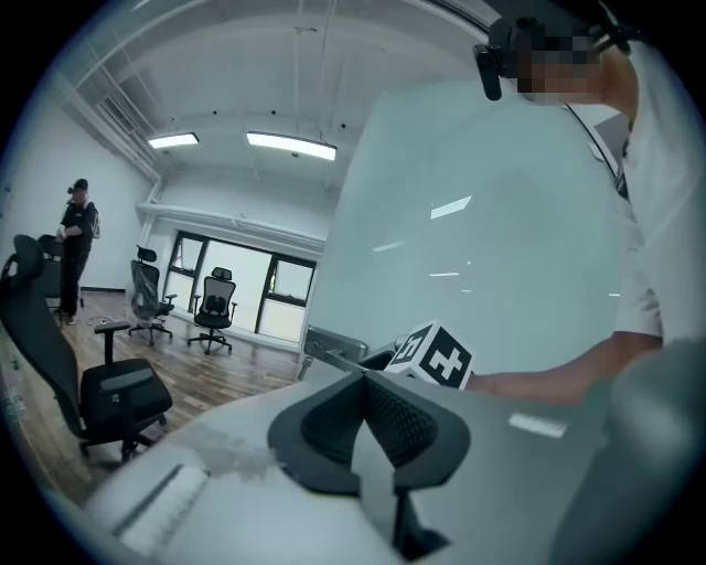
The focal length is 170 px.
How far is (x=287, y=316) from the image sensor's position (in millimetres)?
2886

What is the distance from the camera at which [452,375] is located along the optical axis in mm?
138

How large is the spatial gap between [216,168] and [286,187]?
1562 mm

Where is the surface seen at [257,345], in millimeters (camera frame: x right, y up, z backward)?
(-1630, -1025, -2473)

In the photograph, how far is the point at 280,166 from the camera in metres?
2.361

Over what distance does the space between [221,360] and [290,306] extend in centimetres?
147.5

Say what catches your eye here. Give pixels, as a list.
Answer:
- door [495, 243]

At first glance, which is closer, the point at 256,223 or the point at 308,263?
the point at 256,223

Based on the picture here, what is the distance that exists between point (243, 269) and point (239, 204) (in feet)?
3.891

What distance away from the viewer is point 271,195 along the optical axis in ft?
8.499

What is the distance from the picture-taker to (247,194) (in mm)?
2480

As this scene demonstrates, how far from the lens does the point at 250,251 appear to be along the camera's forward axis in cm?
278.7

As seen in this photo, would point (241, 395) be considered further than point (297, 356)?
No

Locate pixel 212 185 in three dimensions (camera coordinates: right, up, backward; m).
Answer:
(-2.677, 1.863, -2.284)

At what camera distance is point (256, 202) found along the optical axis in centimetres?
252.7

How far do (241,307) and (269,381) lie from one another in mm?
1725

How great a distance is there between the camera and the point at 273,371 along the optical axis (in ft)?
6.046

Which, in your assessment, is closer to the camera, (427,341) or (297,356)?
(427,341)
